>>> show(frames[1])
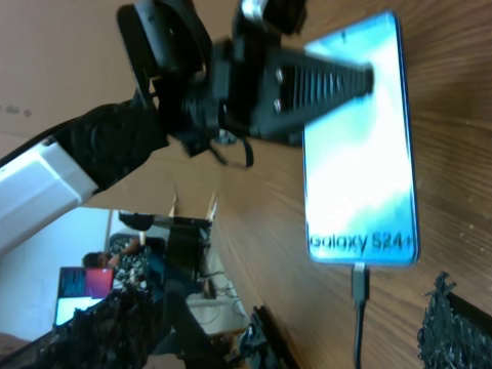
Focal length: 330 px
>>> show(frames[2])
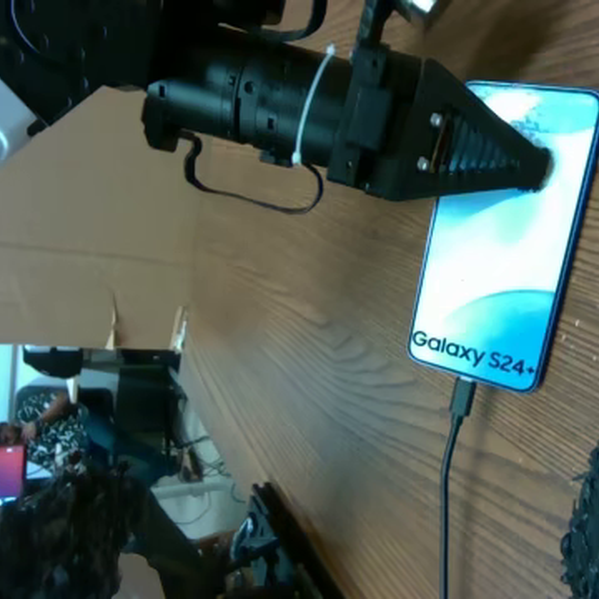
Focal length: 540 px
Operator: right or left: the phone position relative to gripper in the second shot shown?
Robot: right
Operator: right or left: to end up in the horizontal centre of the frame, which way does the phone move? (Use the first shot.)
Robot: left
